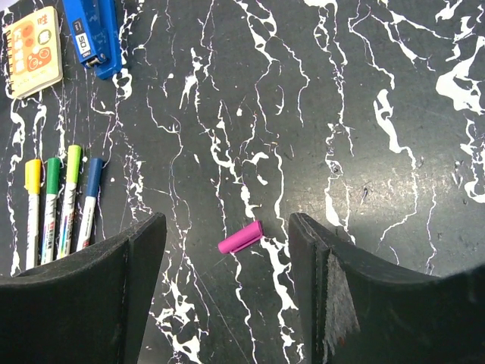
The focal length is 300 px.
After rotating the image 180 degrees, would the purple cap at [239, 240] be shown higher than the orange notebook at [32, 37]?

Yes

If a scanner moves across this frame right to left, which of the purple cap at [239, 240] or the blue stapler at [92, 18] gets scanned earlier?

The purple cap

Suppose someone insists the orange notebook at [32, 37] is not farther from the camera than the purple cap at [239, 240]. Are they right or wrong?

Wrong

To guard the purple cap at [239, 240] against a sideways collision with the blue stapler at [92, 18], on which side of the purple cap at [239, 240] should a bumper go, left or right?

Left

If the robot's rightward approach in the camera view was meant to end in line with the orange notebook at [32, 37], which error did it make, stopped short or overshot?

Overshot

